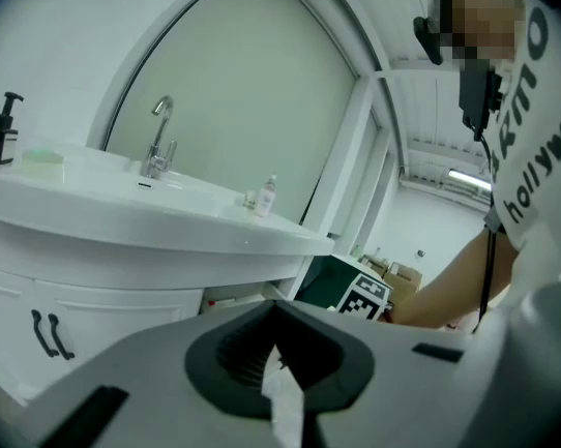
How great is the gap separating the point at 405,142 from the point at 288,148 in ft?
8.108

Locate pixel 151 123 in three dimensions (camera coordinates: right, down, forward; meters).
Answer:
(-0.560, -0.443, 0.492)

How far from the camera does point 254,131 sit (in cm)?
84.7

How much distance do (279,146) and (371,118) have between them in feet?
5.677

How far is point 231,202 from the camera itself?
0.659 metres

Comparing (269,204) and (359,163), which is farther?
(359,163)

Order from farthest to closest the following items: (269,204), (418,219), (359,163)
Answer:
(418,219) > (359,163) > (269,204)

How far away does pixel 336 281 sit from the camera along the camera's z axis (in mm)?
930

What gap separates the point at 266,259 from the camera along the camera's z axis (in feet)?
1.115

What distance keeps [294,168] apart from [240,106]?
595mm

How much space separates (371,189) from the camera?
1.992 m

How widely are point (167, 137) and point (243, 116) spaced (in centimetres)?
42.7

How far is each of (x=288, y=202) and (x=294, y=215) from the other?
0.167 metres

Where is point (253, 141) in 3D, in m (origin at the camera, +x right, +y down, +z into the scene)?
(-0.163, -0.500, 0.868)

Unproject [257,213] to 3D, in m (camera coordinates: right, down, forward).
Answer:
(-0.091, -0.041, 0.604)

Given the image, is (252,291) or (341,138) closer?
(252,291)

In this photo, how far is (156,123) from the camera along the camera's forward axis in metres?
0.507

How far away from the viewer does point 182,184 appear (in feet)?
1.724

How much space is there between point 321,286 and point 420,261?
11.114ft

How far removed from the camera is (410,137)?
210.7cm

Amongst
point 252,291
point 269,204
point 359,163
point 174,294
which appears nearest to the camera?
point 174,294

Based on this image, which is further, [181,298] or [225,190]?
[225,190]

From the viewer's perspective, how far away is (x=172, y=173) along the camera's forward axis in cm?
50.1
